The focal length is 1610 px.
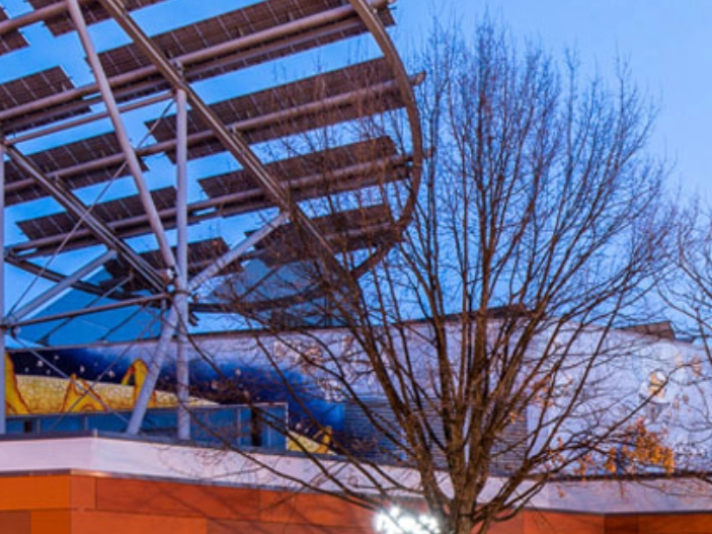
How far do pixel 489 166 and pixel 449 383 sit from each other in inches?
148

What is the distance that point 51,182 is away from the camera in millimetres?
38252

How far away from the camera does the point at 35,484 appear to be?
2667 cm

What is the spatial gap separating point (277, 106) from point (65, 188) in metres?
6.86

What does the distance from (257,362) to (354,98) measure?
14.3 meters

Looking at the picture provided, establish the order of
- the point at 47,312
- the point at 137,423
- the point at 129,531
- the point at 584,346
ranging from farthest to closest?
the point at 47,312, the point at 584,346, the point at 137,423, the point at 129,531

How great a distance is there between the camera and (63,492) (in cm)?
2648

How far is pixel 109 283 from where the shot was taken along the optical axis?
43346 millimetres

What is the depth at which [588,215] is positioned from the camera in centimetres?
2746

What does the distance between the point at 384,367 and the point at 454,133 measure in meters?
4.20

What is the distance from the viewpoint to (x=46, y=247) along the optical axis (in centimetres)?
4110

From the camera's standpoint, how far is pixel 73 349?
40751mm

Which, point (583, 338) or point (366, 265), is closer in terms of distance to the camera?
point (366, 265)

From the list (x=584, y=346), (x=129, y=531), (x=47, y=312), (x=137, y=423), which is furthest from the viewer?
(x=47, y=312)

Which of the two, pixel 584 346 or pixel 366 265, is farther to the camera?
pixel 584 346

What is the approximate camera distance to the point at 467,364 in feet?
89.6

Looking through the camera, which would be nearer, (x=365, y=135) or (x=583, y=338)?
(x=365, y=135)

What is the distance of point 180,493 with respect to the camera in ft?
92.3

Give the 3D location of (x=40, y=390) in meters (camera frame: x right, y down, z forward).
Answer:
(-7.96, 3.12, 40.89)

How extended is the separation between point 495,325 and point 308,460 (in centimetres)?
509

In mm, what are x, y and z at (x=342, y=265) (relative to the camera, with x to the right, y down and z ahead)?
(-220, -17, 27263)

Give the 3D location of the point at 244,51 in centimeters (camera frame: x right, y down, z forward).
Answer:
(-230, -446, 3326)

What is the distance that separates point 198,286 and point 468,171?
9255 millimetres
